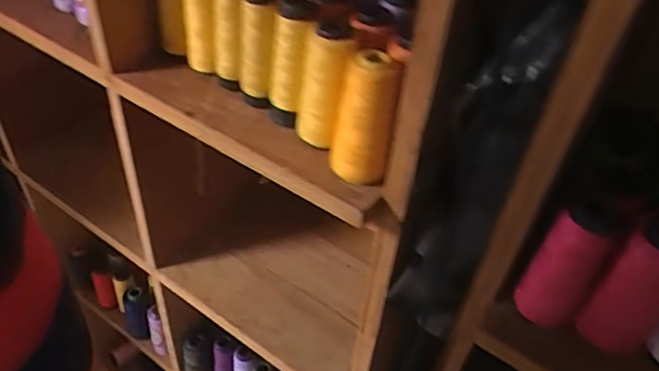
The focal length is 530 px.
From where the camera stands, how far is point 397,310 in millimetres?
577

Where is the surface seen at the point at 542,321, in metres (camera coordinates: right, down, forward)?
(0.164, 0.104, 0.410)

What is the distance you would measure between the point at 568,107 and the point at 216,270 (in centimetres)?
56.9

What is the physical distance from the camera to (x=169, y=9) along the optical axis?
21.19 inches

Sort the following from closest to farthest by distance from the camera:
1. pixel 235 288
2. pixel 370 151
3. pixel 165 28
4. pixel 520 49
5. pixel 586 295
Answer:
pixel 520 49, pixel 586 295, pixel 370 151, pixel 165 28, pixel 235 288

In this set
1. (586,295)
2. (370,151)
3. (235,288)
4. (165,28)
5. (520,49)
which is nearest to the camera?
(520,49)

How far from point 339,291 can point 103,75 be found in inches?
16.57

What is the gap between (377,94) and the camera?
1.296 ft

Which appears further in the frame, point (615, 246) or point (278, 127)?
point (278, 127)

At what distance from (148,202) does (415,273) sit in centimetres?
34.6

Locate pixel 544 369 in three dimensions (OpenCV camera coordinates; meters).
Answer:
(0.161, 0.139, 0.401)

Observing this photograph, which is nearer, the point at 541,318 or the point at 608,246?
the point at 608,246

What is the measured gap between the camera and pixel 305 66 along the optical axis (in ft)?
1.449

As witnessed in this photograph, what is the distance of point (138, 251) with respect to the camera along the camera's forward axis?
0.794 metres

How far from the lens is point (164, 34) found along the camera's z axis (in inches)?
22.07

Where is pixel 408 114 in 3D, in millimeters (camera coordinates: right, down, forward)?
(58, -52, 394)

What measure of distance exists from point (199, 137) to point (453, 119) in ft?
0.841

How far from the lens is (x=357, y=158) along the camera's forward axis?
43.9 centimetres

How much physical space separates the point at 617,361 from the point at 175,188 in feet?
1.498

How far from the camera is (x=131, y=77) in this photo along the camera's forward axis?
554mm

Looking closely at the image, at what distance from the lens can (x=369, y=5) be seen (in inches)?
18.64

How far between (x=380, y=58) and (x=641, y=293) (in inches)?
9.59

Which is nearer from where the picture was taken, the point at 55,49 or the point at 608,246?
the point at 608,246
